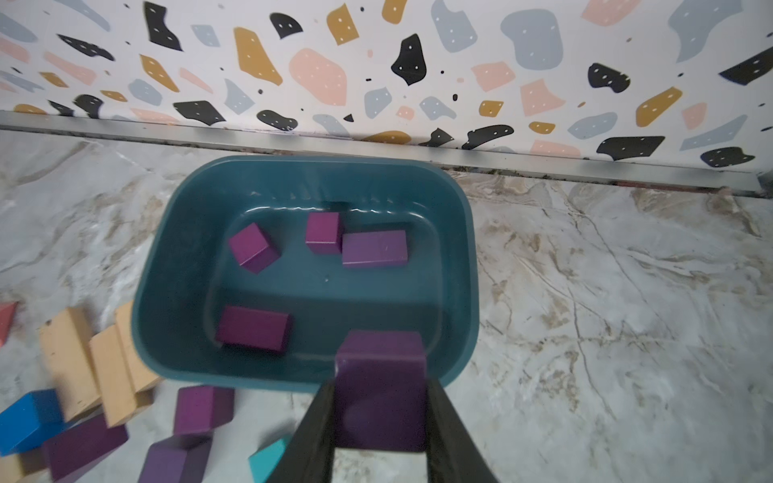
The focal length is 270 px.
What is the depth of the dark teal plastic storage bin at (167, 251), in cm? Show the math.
True size ≈ 24.4 cm
Opposite edges: (143, 269), (477, 279)
Size in pixels = √((477 - 143)² + (279 - 269)²) = 334 px
Depth = focal length · true size / size in pixels = 270 · 24.4 / 334 = 19.7 cm
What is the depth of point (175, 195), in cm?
22.1
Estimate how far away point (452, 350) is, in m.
0.197
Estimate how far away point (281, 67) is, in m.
0.269
